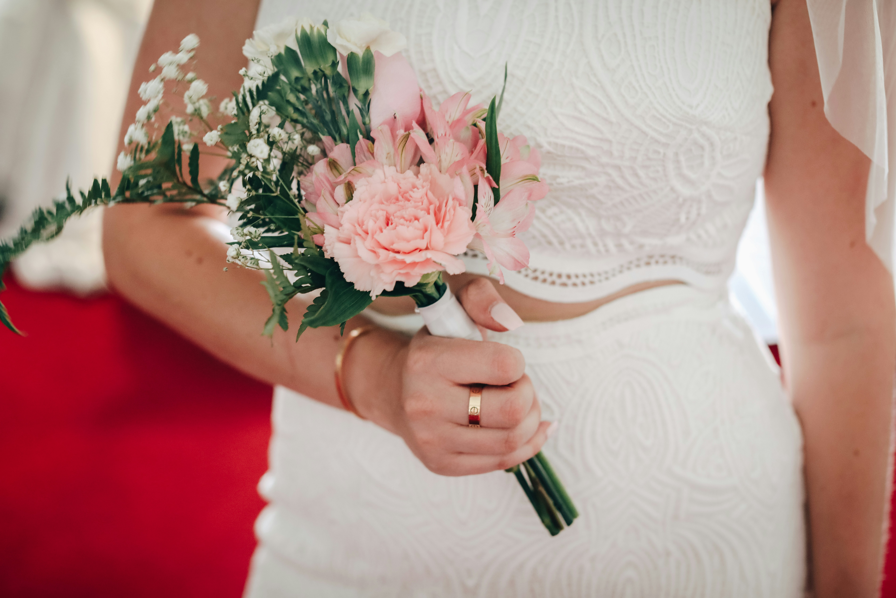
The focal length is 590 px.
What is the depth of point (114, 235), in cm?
45.2
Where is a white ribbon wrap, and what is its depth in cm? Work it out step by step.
Position in the image: (449, 318)
Opposite edges: (417, 308), (481, 337)
Apparent span = √((481 − 417)² + (337 − 308)²) = 70 px
Physical span ≈ 3.9 cm
Depth = focal length × physical span ÷ apparent span = 590 × 3.9 ÷ 70 = 32.9 cm
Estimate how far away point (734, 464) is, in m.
0.428
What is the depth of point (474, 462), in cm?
33.7
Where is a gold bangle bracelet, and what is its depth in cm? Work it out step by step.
Position in the image: (341, 360)
Opposite edges: (345, 410), (355, 328)
Apparent span = √((355 − 345)² + (410 − 328)²) = 83 px
Physical span ≈ 5.4 cm
Depth = focal length × physical span ÷ apparent span = 590 × 5.4 ÷ 83 = 38.4 cm
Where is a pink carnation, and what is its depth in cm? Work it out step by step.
Position in the image: (401, 229)
Opposite edges: (334, 257), (470, 198)
Apparent span = √((470 − 334)² + (257 − 198)²) = 148 px
Physical span ≈ 6.1 cm
Depth = focal length × physical span ÷ apparent span = 590 × 6.1 ÷ 148 = 24.3 cm
